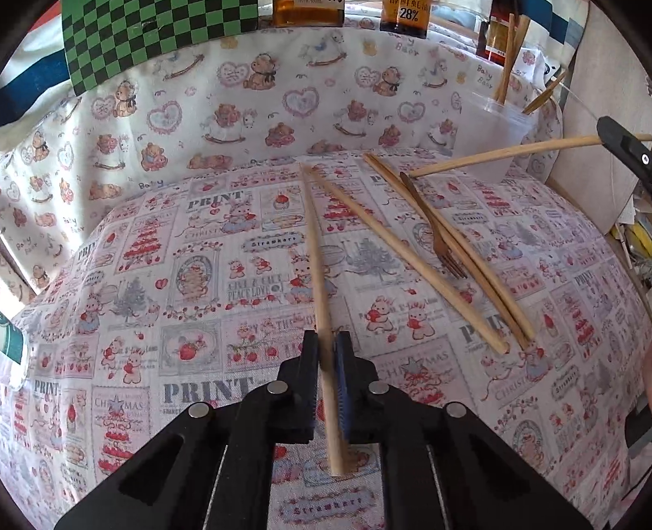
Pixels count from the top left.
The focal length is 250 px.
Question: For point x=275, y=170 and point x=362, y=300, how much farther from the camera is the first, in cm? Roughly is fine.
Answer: 9 cm.

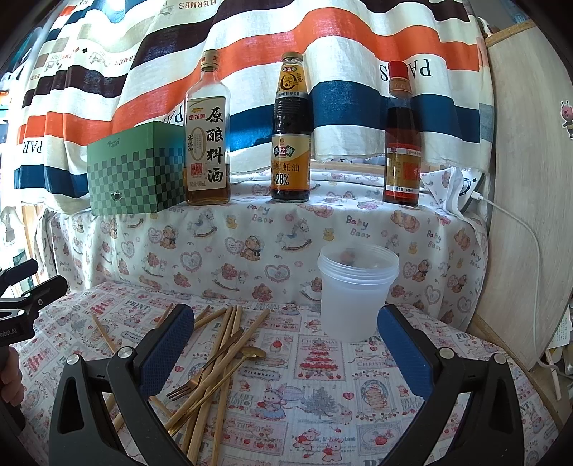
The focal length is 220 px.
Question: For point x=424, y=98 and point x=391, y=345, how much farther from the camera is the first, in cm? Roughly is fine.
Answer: 15 cm.

